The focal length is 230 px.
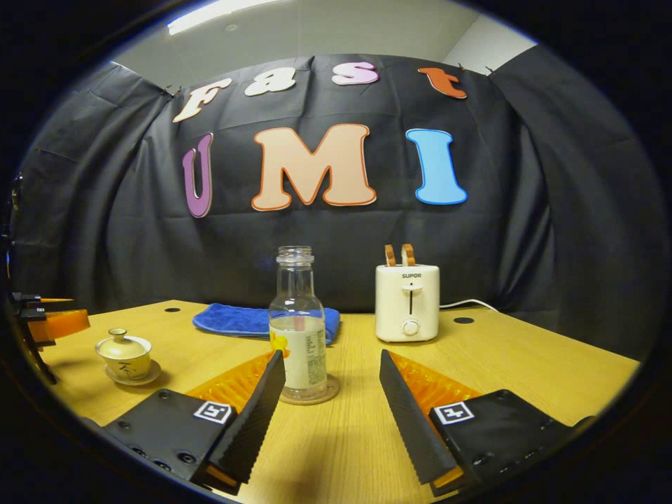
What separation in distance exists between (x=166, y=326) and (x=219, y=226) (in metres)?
0.399

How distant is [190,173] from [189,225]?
235 mm

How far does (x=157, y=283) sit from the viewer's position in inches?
27.37

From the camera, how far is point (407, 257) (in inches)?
18.82

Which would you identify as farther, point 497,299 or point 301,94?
point 301,94

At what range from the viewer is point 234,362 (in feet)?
0.978

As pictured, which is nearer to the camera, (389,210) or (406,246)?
(406,246)

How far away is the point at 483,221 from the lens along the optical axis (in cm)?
57.8

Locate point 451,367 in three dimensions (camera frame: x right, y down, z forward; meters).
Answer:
(0.178, 0.200, 0.263)

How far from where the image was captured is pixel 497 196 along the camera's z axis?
1.868ft

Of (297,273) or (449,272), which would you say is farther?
(449,272)

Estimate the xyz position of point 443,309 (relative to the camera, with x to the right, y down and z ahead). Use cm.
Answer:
(33.4, 20.1, 61.3)

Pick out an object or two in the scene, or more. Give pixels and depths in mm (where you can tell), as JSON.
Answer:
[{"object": "water bottle", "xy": [298, 329]}, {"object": "blue towel", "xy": [239, 320], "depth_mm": 455}, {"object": "coaster", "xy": [329, 392], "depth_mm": 221}, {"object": "toaster", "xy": [407, 302], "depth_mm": 382}, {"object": "teacup lid", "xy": [123, 342]}]

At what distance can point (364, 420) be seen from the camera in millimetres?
168

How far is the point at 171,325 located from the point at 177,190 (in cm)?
58.1

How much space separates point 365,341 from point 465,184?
592mm

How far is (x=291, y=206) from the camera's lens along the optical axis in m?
0.643

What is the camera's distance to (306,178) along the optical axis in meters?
0.636
